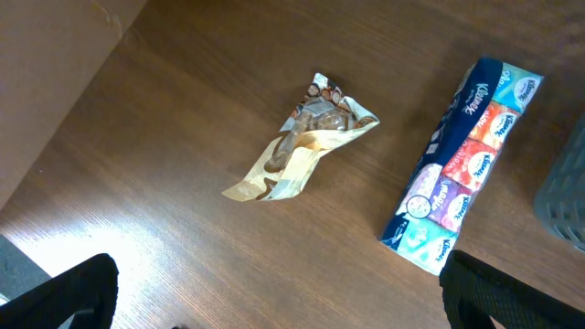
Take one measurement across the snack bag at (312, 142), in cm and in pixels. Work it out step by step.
Physical size ≈ 16.7 cm
Edges: (268, 199), (348, 97)
Size in pixels = √((348 − 268)² + (199 − 97)²) = 130 px
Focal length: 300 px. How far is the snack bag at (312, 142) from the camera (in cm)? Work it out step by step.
Depth = focal length × physical size / size in pixels = 300 × 16.7 / 130 = 38.5 cm
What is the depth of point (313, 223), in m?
0.414
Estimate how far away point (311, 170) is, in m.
0.406
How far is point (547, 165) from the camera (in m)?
0.385
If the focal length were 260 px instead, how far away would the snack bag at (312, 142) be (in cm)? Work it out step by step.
Depth = focal length × physical size / size in pixels = 260 × 16.7 / 130 = 33.4 cm
